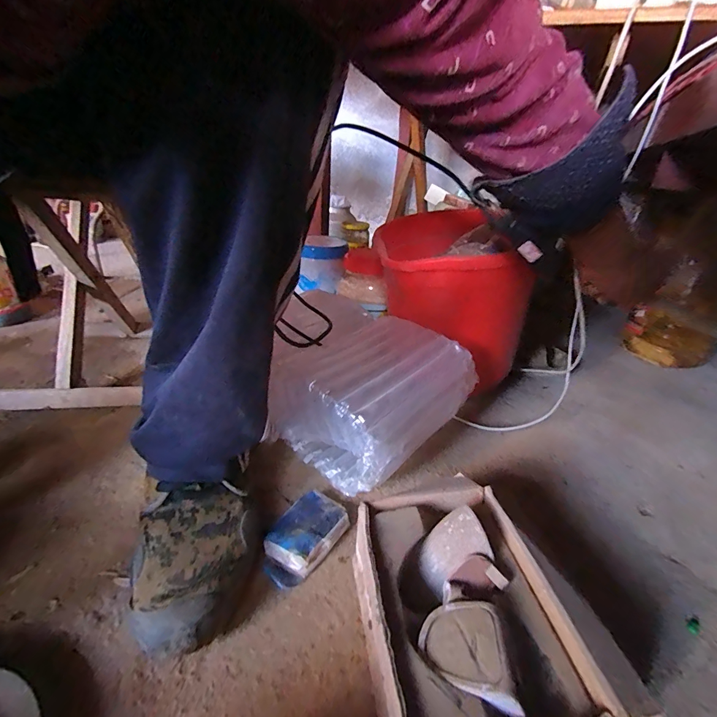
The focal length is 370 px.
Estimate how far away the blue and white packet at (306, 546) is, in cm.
39.5
